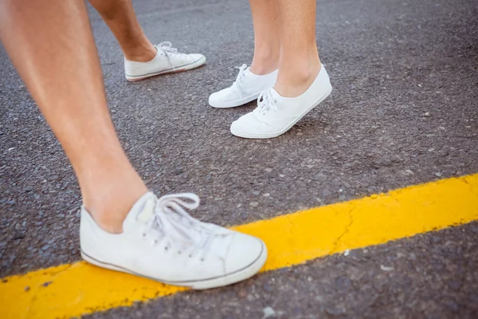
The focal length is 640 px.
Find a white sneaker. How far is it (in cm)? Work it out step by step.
Location: (172, 245)
Edge pixels: (80, 232), (266, 257)
Size in the image = sqrt((266 - 80)**2 + (257 - 232)**2) = 188 px
Actual size ~ 27.2 cm
Distance = focal length * actual size / size in the image = 640 * 27.2 / 188 = 92.6 cm
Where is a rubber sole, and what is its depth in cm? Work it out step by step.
Location: (197, 283)
Edge pixels: (81, 256), (255, 273)
Size in the image = sqrt((255 - 81)**2 + (273 - 256)**2) = 175 px
Actual size ~ 24.8 cm
Distance = focal length * actual size / size in the image = 640 * 24.8 / 175 = 90.7 cm
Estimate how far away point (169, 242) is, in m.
0.923
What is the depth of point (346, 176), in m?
1.121
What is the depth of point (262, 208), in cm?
106.2
